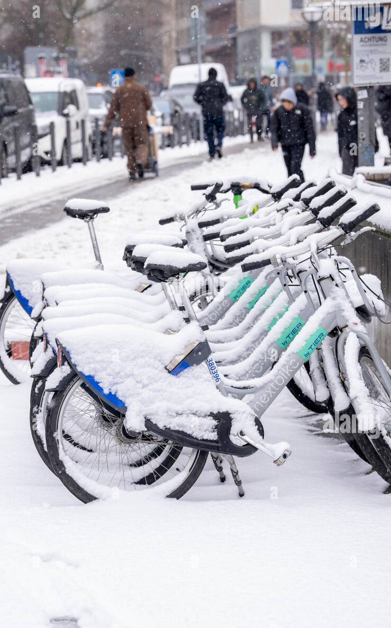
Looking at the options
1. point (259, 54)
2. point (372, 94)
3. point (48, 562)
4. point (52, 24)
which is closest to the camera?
point (48, 562)

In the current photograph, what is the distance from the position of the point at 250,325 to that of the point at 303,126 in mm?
11784

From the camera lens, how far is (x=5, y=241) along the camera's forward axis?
12.0 meters

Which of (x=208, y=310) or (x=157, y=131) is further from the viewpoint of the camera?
(x=157, y=131)

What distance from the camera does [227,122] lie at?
121 ft

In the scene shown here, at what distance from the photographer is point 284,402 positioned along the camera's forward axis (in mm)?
5700

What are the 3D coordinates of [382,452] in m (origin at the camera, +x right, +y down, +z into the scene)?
(0.71, 0.52, 3.94)

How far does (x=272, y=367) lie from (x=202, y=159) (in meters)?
20.5

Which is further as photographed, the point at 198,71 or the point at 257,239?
the point at 198,71

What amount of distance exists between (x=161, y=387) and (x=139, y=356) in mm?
141

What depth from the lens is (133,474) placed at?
417 centimetres

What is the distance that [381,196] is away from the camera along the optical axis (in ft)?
17.7

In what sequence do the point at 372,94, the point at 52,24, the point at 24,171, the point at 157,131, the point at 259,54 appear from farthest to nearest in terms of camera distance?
1. the point at 259,54
2. the point at 52,24
3. the point at 157,131
4. the point at 24,171
5. the point at 372,94

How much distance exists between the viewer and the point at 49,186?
18355 mm

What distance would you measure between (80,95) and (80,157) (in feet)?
4.86

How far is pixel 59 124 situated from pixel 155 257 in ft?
61.3

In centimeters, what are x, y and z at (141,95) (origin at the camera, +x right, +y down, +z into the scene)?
(-94, -380, 1816)

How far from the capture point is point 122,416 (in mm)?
3995

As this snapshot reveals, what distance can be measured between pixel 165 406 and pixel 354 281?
929mm

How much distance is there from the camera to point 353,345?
3971mm

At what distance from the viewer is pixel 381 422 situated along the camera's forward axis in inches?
155

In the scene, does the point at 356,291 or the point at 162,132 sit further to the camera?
the point at 162,132

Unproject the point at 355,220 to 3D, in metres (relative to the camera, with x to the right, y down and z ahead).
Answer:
(0.58, -0.34, 3.80)
